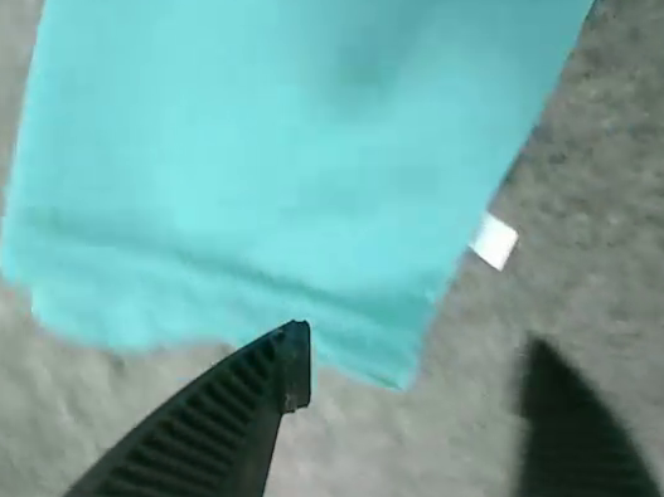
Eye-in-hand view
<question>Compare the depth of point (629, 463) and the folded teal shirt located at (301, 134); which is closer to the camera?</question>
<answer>point (629, 463)</answer>
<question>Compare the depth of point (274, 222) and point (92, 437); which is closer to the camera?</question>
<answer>point (274, 222)</answer>
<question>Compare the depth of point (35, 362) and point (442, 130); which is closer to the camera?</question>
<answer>point (442, 130)</answer>
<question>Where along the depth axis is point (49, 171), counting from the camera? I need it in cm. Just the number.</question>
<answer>21.1</answer>
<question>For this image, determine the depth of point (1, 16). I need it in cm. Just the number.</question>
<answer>19.2</answer>
